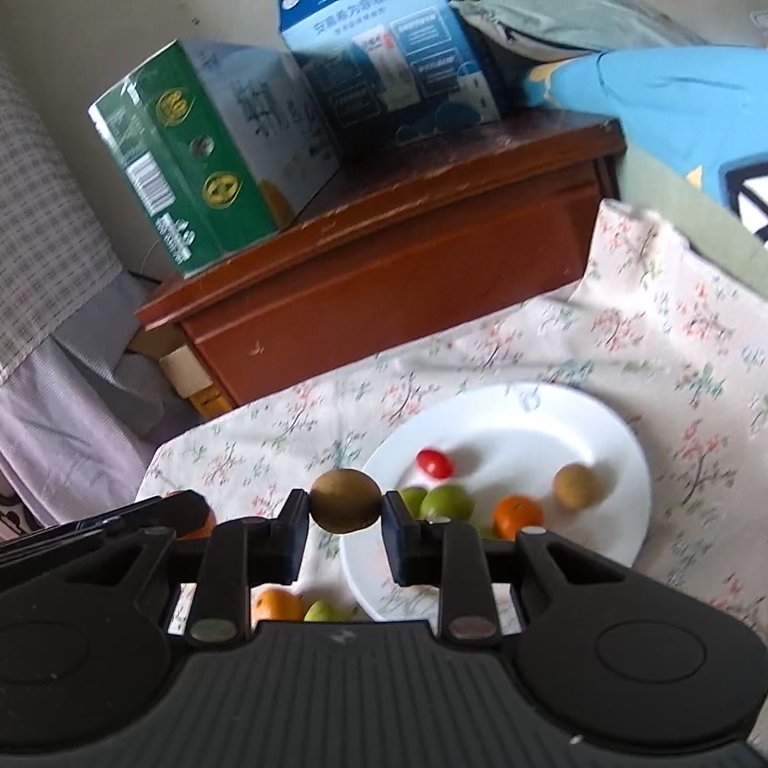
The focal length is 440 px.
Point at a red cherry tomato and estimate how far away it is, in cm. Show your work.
Pixel: (433, 462)
Endpoints: (418, 452), (452, 475)
Apparent size = √((452 − 418)² + (475 − 452)²) = 41 px
Physical size ≈ 2.8 cm
Distance = focal length × physical size ÷ apparent size = 440 × 2.8 ÷ 41 = 30.0 cm
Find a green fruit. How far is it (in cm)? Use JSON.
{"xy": [321, 611], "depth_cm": 24.2}
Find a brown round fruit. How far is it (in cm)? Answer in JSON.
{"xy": [575, 486], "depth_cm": 22.3}
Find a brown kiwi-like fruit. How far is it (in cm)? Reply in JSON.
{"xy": [347, 500], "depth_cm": 13.9}
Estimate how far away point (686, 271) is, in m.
0.23
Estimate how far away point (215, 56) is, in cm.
29.0
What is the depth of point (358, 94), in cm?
48.0
